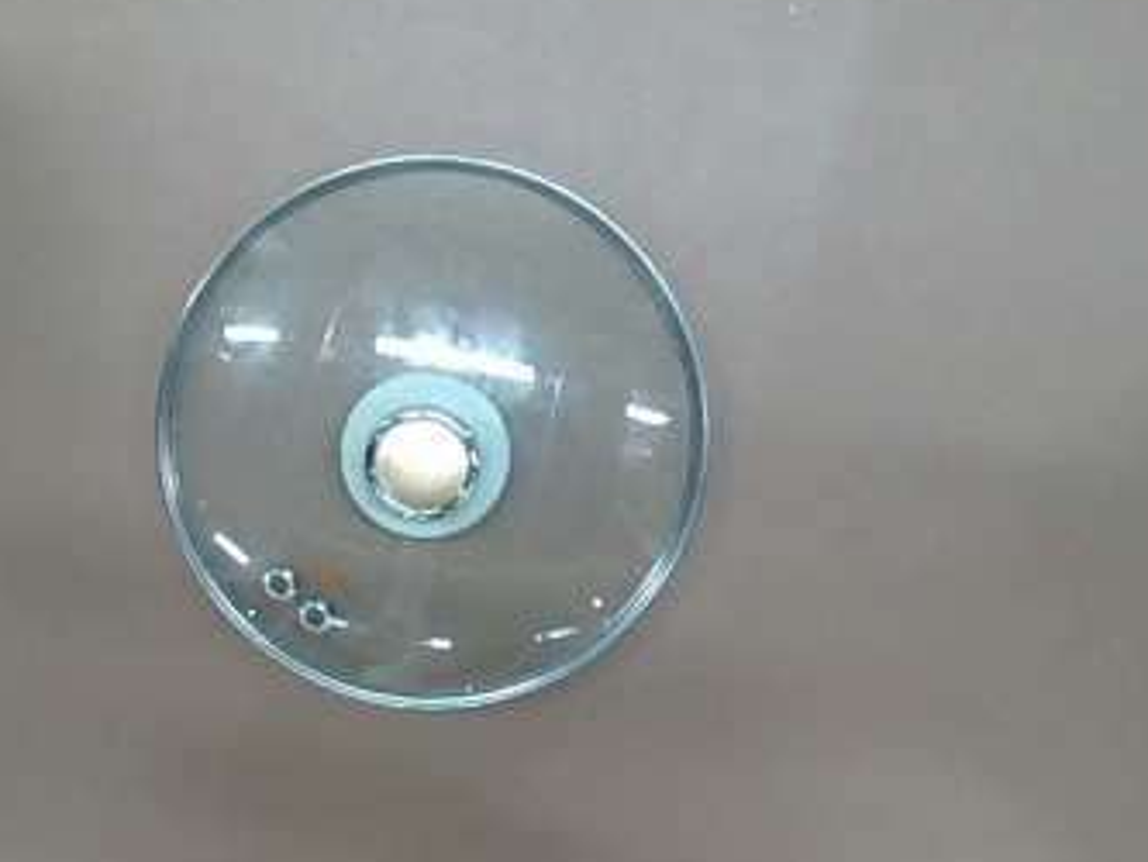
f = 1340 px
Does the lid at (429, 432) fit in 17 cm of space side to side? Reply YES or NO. NO
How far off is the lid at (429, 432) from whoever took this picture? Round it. about 54 cm
